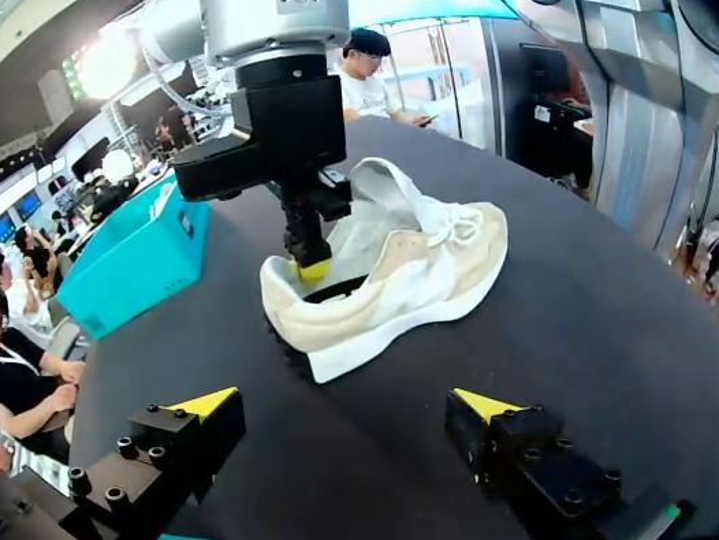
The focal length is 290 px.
Q1. What's the difference between how far the spot at pixel x=123, y=328 is and how far the sneaker at pixel x=402, y=270 is from the camera, in millimetres? Answer in a sentence.
A1. Behind the sneaker at pixel x=402, y=270, at a greater camera distance, sits the spot at pixel x=123, y=328, by 179 millimeters.

Q2. Straight-line distance, the sneaker at pixel x=402, y=270 to the spot at pixel x=248, y=480, in millimetres? Answer in a sentence.
A2. The spot at pixel x=248, y=480 lies at a distance from the sneaker at pixel x=402, y=270 of about 237 millimeters.

Q3. I'm trying to figure out how much farther back the spot at pixel x=380, y=421 is than the spot at pixel x=313, y=78. Any idea, in millimetres? Answer in a sentence.
A3. Relative to the spot at pixel x=313, y=78, the spot at pixel x=380, y=421 is further back by 80 millimeters.

Q4. What's the extra depth of the spot at pixel x=215, y=96 beyond the spot at pixel x=248, y=480, in millimetres? Answer in a sentence.
A4. Relative to the spot at pixel x=248, y=480, the spot at pixel x=215, y=96 is further back by 2477 millimeters.

